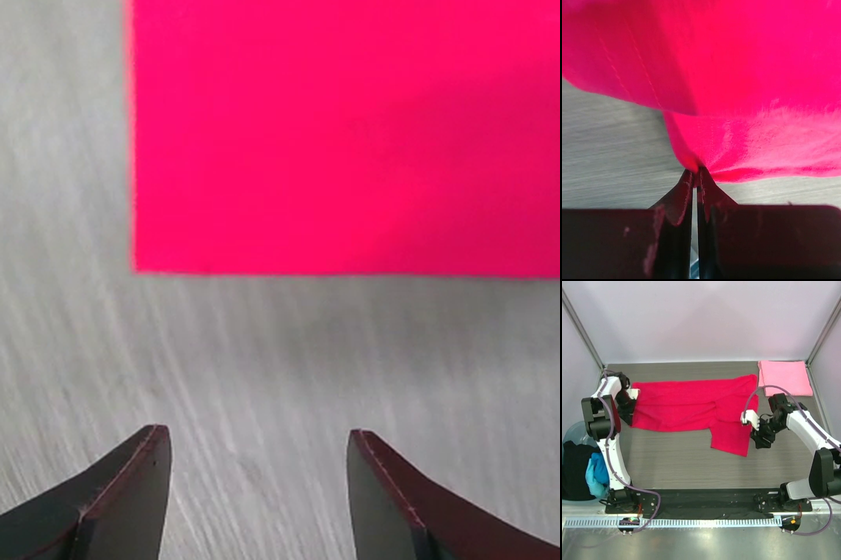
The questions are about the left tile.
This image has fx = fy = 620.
sideways alignment to the red cloth at (421, 136):
Right: 0.049 m.
the red cloth at (421, 136) depth (from camera):
0.184 m.
